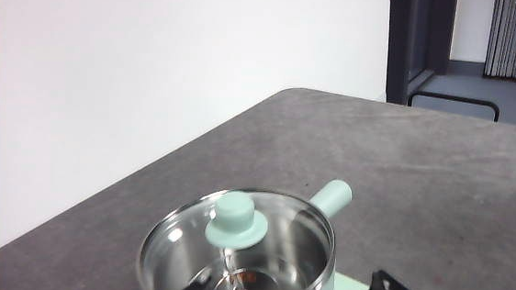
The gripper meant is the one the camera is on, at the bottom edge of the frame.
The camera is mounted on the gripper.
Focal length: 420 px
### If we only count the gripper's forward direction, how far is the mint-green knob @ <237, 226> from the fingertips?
0.180m.

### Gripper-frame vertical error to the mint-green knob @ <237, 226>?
Down 0.069m.

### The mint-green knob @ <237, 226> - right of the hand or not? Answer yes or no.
No.

